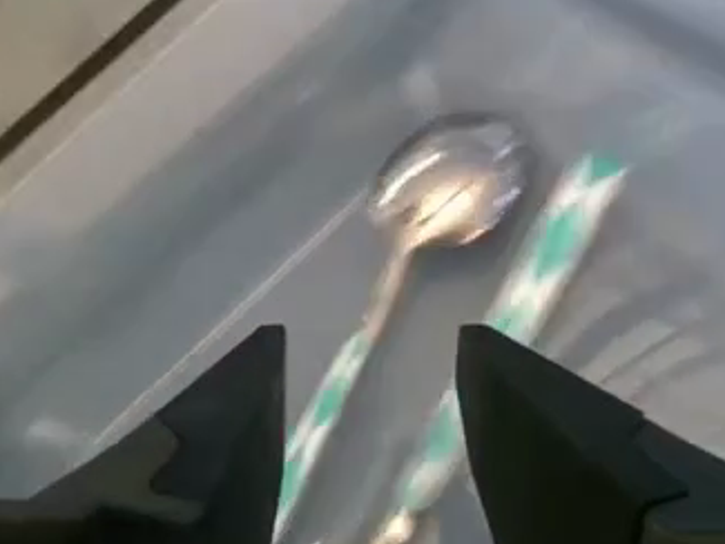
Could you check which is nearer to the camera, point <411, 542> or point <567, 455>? Point <567, 455>
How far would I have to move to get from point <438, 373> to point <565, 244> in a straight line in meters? Approx. 0.046 m
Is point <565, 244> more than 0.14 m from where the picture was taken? Yes
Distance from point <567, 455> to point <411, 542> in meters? Approx. 0.107 m
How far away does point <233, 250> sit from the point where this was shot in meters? Approx. 0.210 m
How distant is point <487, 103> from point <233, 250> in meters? Approx. 0.085 m
